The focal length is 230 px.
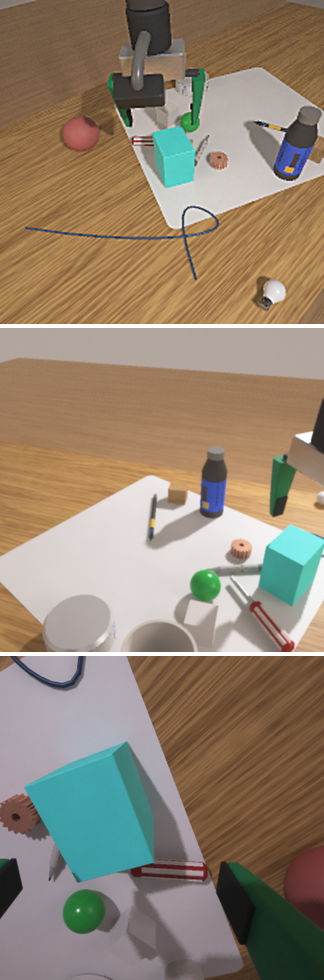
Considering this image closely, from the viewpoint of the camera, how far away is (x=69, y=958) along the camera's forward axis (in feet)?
0.919

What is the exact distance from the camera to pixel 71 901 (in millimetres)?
209

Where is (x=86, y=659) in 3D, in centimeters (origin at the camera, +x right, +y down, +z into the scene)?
(-5.4, -11.2, 16.1)

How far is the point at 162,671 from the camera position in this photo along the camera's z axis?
167 mm

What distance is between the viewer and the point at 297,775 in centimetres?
20.2

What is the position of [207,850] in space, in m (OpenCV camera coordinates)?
(0.043, 0.032, 0.226)

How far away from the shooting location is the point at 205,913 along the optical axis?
0.256 metres

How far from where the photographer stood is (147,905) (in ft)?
0.818

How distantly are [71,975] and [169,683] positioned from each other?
1.178ft

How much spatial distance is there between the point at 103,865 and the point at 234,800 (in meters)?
0.128

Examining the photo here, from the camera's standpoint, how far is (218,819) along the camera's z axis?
0.702 ft

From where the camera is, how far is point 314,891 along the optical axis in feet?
0.602

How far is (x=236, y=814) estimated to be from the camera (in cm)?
21.3

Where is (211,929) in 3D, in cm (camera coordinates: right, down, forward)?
(5.6, 12.8, 26.6)
